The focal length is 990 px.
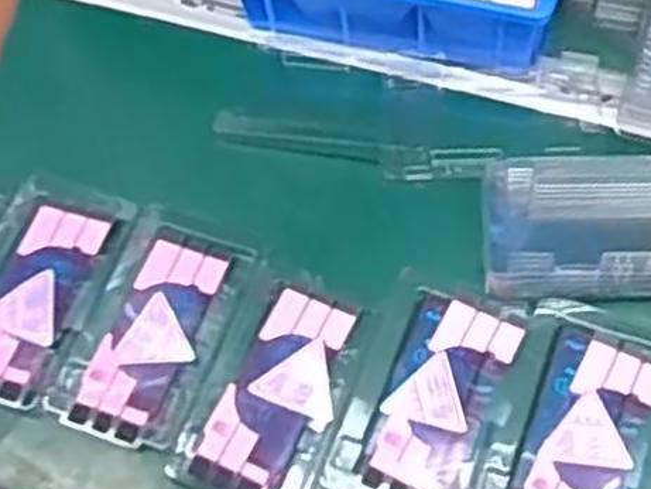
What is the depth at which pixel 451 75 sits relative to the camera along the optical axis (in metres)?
0.600

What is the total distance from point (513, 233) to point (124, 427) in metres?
0.228

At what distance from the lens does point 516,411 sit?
50.5 cm

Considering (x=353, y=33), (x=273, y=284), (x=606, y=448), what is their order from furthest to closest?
(x=353, y=33)
(x=273, y=284)
(x=606, y=448)

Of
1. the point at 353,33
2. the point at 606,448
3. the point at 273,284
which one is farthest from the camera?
the point at 353,33

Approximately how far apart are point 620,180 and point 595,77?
79 mm

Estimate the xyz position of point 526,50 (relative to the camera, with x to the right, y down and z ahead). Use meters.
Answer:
(0.119, -0.116, 0.578)

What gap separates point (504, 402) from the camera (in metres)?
0.508

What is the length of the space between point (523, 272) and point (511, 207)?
3.8 centimetres

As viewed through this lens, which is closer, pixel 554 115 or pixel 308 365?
pixel 308 365

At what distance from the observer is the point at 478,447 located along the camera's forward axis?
0.500m

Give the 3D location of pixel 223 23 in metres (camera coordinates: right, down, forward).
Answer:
(-0.064, -0.141, 0.645)

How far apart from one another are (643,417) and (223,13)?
0.366 meters

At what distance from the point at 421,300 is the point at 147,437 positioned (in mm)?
158

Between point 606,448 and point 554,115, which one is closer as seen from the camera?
point 606,448

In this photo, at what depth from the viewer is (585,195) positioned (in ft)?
1.767

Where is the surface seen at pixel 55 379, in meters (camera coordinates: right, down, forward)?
(-0.140, 0.071, 0.543)

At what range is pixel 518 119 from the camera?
1.913 feet

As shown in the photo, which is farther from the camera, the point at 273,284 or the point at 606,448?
the point at 273,284

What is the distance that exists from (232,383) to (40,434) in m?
0.101

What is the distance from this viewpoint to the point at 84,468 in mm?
525

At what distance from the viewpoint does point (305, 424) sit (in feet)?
1.685

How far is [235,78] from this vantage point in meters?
0.639
